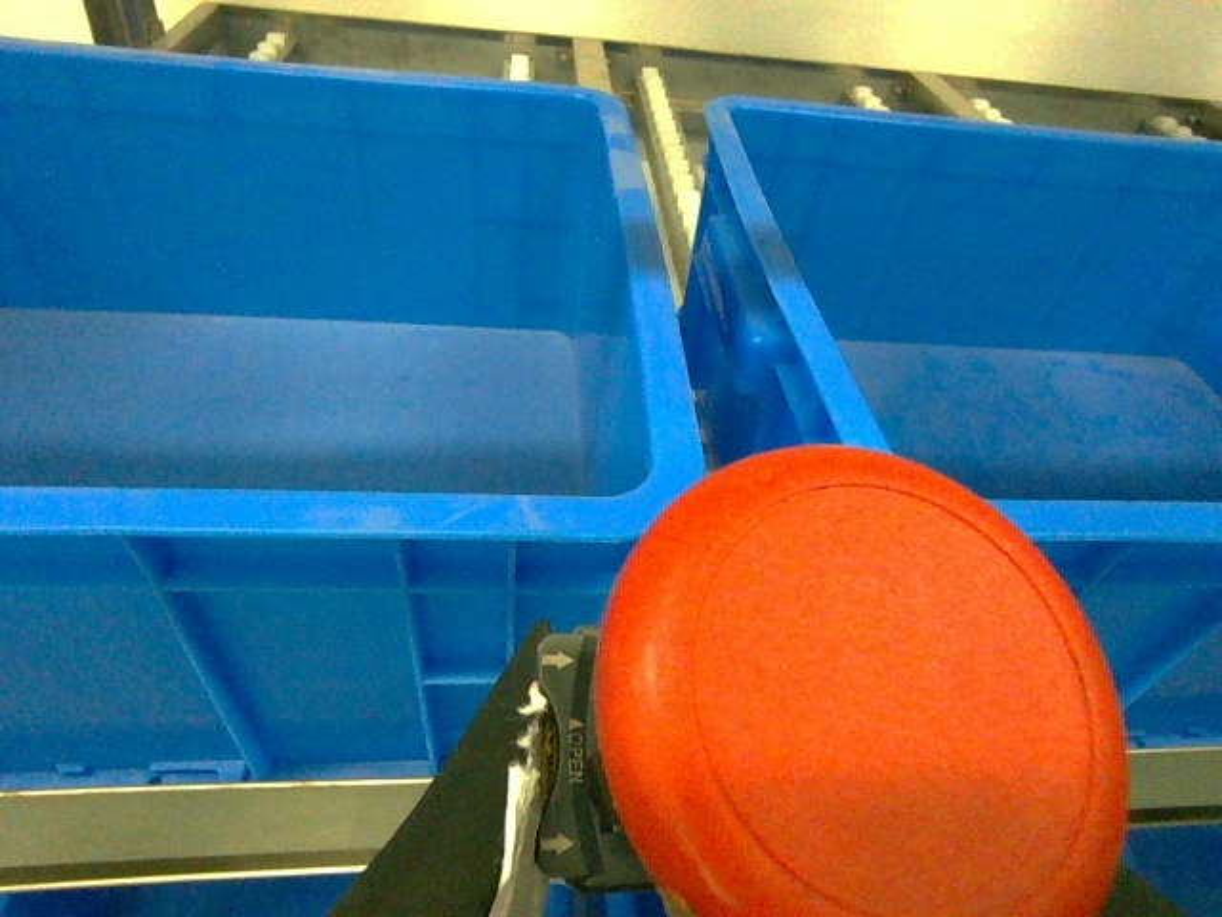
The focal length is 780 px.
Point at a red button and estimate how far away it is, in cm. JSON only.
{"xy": [862, 686], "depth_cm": 5.4}
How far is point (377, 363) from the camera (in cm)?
47.7
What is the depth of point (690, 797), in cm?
6.1
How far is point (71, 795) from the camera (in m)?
0.270
